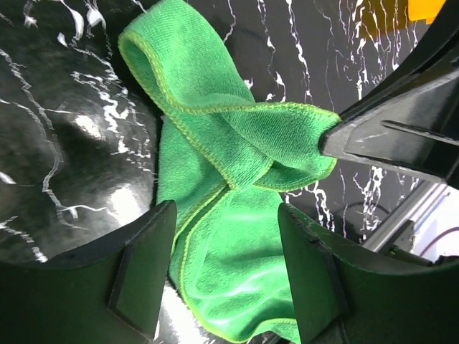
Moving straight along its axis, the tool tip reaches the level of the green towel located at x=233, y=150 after 5.4 centimeters.
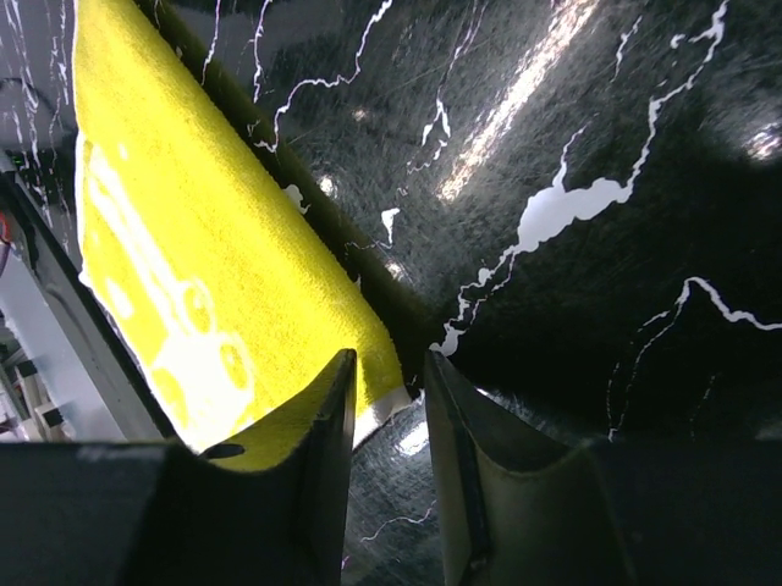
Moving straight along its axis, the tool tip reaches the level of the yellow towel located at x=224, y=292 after 5.9 centimeters.
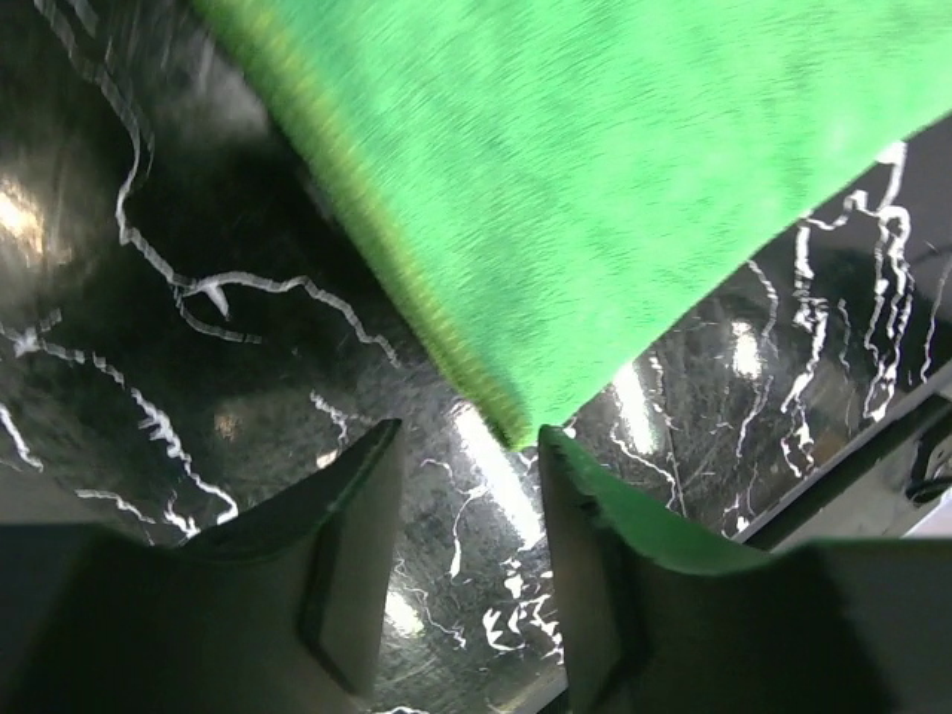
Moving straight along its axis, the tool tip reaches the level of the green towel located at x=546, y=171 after 4.1 centimeters.
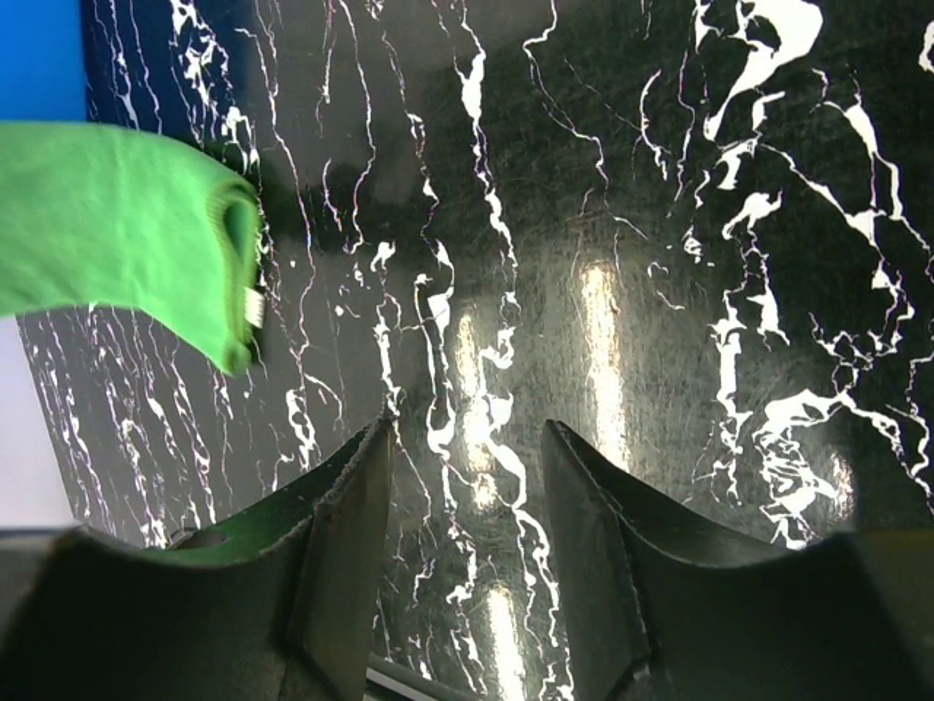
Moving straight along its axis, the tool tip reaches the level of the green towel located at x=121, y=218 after 27.0 centimeters.
